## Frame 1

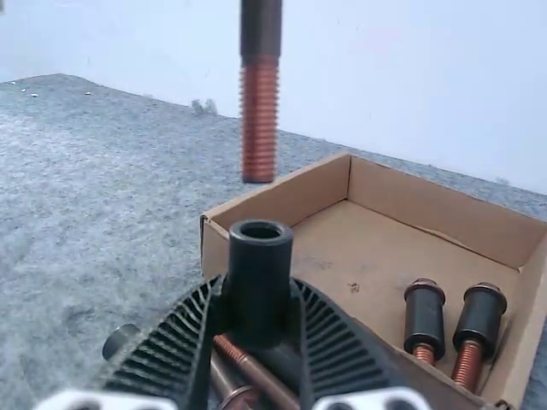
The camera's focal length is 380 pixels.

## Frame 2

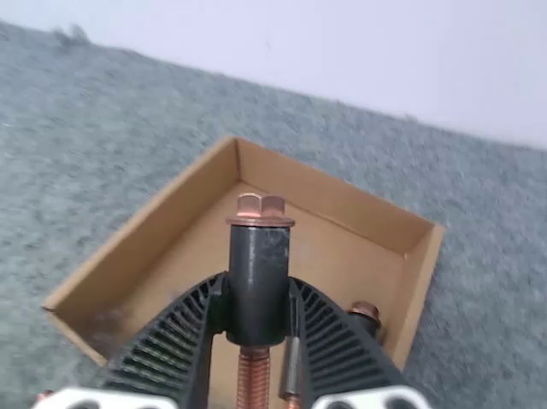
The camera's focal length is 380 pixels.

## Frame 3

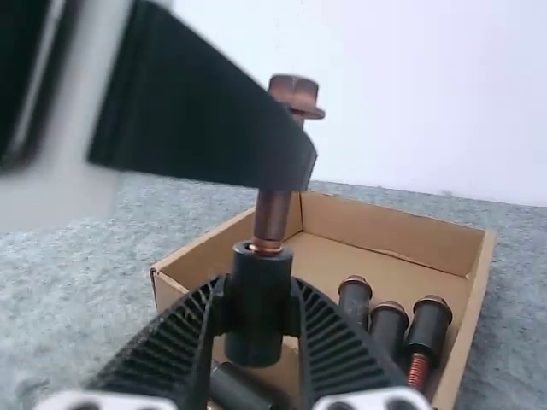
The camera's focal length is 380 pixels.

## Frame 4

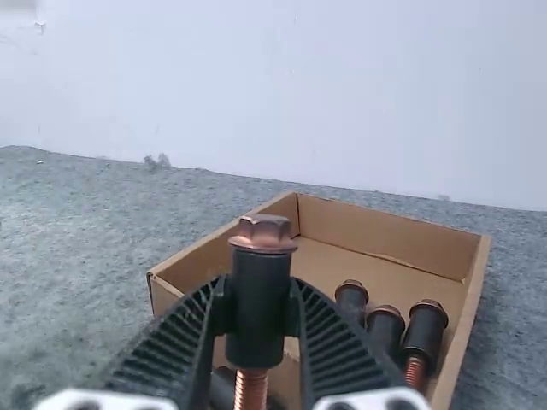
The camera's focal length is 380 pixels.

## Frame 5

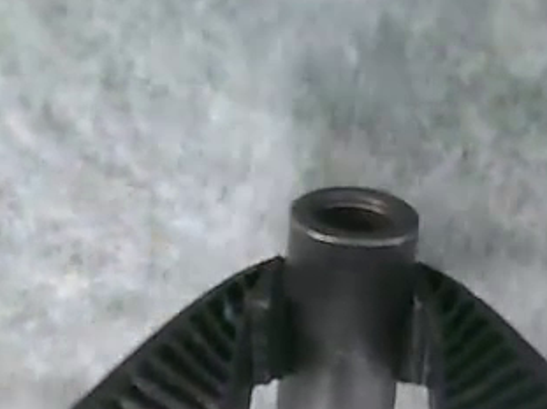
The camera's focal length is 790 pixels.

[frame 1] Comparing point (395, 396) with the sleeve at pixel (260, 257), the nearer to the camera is point (395, 396).
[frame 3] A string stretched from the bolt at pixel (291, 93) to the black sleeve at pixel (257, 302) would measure 6.0 cm.
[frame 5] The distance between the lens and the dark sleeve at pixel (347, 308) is 11.2 cm.
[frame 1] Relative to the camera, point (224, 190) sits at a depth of 32.6 cm.
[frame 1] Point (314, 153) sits 41.8 cm from the camera.
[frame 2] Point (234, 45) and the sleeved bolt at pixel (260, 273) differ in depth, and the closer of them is the sleeved bolt at pixel (260, 273).
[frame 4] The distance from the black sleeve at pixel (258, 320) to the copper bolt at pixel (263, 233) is 2.6 cm.
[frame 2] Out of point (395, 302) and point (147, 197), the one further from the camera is point (147, 197).
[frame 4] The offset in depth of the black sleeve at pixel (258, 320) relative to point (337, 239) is -19.7 cm.
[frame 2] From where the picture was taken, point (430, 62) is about 31.8 cm away.
